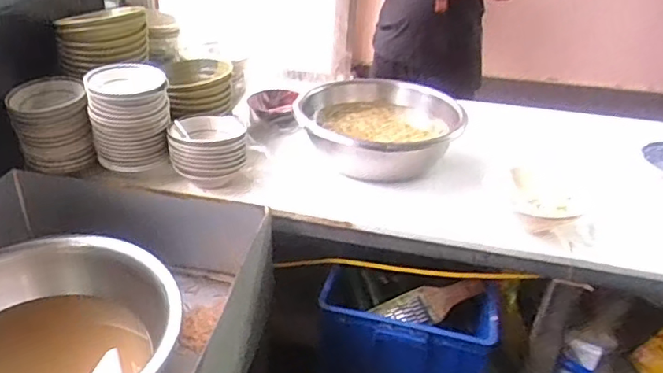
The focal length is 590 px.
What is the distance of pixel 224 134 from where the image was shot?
1258 millimetres

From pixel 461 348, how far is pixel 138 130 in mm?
799

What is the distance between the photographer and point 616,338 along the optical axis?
139.6 centimetres

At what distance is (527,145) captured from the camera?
156.4 cm

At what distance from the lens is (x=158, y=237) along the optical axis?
1291mm

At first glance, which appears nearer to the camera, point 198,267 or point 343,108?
point 198,267

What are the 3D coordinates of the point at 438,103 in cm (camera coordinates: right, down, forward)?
(24.7, -19.3, 142.5)

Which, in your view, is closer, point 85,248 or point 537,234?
point 85,248

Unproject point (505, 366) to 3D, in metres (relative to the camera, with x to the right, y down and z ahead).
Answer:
(0.403, 0.422, 1.404)

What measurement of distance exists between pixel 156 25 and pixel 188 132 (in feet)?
1.362

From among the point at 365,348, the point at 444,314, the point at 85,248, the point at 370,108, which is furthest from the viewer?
the point at 370,108

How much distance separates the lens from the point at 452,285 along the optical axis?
131.5cm

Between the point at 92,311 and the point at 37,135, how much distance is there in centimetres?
43.0

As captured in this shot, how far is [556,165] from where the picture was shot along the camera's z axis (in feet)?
5.054

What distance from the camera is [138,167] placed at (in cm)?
124.4

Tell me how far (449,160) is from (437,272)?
0.275 m

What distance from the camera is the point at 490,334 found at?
116.7 centimetres

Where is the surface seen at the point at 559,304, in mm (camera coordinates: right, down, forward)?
(455, 241, 1232)

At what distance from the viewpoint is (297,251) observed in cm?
160.8

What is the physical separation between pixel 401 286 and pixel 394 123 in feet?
1.331

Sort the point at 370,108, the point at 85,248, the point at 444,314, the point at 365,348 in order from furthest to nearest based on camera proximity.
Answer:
the point at 370,108 > the point at 444,314 > the point at 365,348 > the point at 85,248

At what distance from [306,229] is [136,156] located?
40.1 cm

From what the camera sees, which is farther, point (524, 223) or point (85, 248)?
point (524, 223)
